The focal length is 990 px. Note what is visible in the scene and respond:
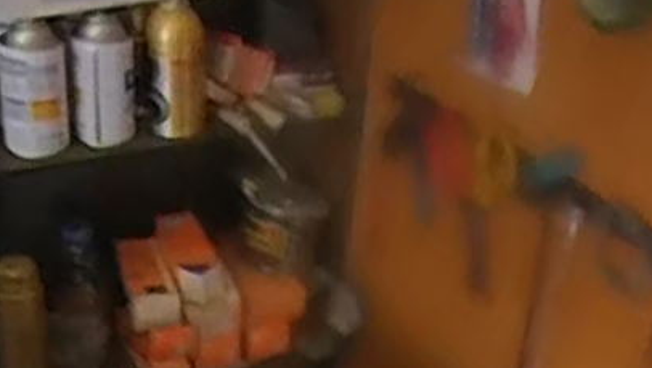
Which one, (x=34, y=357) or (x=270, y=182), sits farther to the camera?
(x=270, y=182)

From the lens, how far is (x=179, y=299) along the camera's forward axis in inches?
47.81

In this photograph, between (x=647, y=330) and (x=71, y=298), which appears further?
(x=71, y=298)

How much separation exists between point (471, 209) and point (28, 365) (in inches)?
21.06

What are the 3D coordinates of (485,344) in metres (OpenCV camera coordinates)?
(0.178, 0.179, 1.092)

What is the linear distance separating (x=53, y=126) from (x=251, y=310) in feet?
1.344

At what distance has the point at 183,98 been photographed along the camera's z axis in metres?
1.118

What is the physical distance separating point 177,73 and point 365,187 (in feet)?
0.939

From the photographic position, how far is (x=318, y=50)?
1237mm

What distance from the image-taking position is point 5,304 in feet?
3.603

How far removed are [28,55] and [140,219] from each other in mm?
316

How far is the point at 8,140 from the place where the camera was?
105.9 centimetres

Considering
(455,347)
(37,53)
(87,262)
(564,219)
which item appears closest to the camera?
(564,219)

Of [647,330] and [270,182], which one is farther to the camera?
[270,182]

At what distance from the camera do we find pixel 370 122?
3.874ft

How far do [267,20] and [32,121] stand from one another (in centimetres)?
34.1

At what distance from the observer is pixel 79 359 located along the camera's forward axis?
1269 mm

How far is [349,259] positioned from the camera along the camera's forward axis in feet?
4.387

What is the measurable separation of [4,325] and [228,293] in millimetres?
281

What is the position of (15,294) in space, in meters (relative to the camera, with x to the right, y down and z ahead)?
(-0.333, 0.120, 1.095)

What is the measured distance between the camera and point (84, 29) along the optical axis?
1061mm

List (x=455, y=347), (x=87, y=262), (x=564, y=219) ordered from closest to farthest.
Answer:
1. (x=564, y=219)
2. (x=455, y=347)
3. (x=87, y=262)

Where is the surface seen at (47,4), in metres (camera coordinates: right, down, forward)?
(-0.276, -0.178, 1.025)
